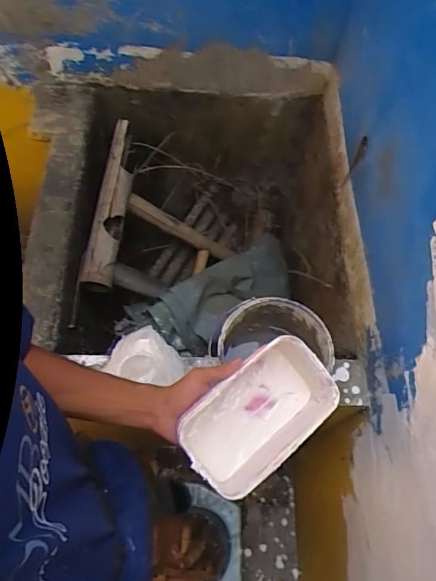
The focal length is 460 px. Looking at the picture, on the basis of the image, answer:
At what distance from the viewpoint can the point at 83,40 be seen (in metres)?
1.11

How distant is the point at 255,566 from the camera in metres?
1.45

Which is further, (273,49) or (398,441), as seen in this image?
(273,49)

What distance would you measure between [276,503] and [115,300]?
33.72 inches

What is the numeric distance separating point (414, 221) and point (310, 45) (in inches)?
24.91

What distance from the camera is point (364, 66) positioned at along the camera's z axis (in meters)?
1.10

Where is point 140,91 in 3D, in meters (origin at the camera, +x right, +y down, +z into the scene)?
(-0.212, -0.543, 1.251)

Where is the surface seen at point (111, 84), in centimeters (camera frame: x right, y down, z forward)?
(-28.6, -55.0, 122.7)

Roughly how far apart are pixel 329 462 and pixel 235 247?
0.81 meters

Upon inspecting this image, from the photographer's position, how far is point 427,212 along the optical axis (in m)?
0.72

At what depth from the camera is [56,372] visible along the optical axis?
0.55 m

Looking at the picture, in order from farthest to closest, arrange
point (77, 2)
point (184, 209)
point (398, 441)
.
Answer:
point (184, 209)
point (77, 2)
point (398, 441)

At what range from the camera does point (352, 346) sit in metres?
1.04

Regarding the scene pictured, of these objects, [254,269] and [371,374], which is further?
[254,269]

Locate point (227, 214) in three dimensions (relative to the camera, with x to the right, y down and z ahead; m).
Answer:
(0.035, -0.287, 1.738)

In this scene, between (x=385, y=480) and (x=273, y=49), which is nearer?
(x=385, y=480)

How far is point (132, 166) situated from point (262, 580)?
1.31m

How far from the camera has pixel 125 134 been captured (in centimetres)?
127.9

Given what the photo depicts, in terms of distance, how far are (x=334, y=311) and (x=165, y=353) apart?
1.579 ft

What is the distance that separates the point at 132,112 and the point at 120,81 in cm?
10.8

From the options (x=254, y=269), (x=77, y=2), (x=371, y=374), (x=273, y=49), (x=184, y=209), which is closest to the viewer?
(x=371, y=374)

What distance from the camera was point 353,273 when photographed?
3.354 ft

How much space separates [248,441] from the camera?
1.956 ft
